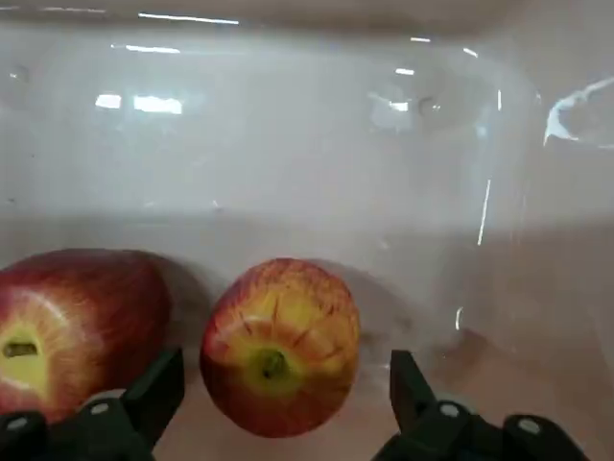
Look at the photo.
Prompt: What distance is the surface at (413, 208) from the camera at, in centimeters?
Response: 19.0 cm

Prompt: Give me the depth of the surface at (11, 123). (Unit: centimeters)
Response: 18.9 cm

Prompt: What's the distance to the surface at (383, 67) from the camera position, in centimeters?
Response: 17.9 cm

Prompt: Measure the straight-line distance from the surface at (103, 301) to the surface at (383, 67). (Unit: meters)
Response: 0.163 m

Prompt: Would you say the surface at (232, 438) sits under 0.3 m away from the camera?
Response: yes

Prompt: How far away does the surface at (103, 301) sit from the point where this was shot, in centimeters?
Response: 14.8 cm

